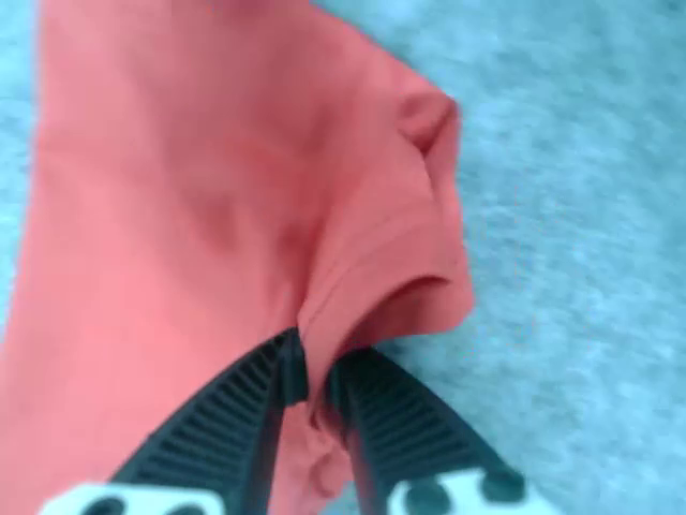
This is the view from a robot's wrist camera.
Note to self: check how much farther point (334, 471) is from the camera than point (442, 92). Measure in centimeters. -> ~2.2cm
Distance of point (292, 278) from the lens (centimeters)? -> ~16.0cm
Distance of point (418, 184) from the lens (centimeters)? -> ~14.5cm
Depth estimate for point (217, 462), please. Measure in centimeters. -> ~8.4cm
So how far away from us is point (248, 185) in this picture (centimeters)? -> ~15.7cm
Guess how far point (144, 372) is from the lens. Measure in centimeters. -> ~17.5cm
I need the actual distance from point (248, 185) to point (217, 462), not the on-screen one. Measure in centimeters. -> ~9.5cm
